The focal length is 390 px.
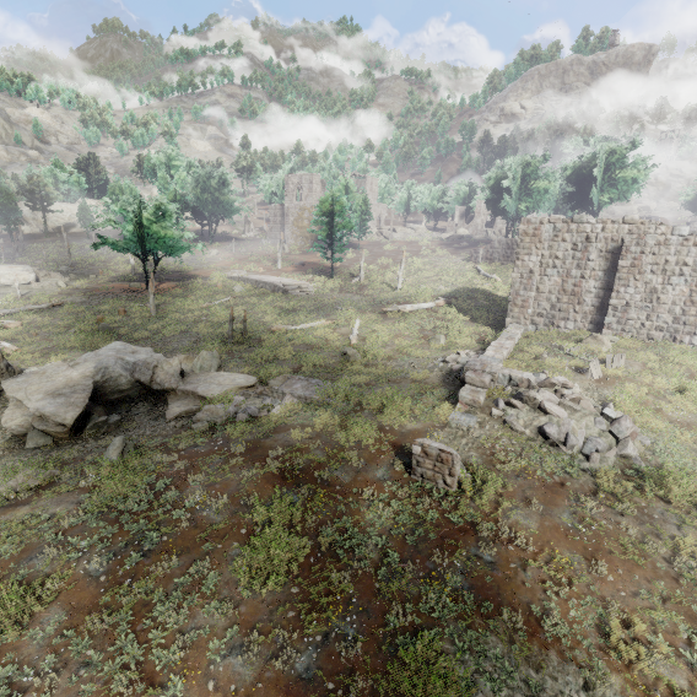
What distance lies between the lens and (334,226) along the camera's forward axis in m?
41.5

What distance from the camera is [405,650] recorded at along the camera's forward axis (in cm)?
700

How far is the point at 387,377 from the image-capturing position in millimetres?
17942

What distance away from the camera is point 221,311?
3451 centimetres

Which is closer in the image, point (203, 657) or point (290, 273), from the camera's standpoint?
point (203, 657)

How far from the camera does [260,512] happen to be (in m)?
10.1

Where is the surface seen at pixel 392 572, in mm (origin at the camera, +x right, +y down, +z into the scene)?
(981, 5015, 8652)

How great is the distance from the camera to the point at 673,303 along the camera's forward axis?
19381 millimetres

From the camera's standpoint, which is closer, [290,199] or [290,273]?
[290,273]

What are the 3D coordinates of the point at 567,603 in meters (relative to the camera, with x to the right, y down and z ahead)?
(4.61, 5.35, 7.99)

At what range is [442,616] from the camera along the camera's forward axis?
7.71m

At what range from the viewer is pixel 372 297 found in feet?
114

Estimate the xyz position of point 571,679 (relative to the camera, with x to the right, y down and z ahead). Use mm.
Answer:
(3995, 5929, 6783)

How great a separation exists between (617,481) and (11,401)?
22.4 m

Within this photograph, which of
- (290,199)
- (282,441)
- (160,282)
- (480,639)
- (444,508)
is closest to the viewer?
(480,639)

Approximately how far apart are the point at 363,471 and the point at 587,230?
18.1 metres

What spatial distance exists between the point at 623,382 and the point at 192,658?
55.7 ft

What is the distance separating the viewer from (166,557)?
28.8 ft

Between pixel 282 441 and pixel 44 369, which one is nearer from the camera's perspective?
pixel 282 441

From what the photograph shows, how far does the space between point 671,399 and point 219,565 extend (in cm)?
1672

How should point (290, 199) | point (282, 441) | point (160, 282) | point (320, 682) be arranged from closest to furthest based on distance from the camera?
point (320, 682), point (282, 441), point (160, 282), point (290, 199)

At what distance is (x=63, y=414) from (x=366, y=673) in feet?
45.5

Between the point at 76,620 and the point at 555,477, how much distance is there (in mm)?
11840
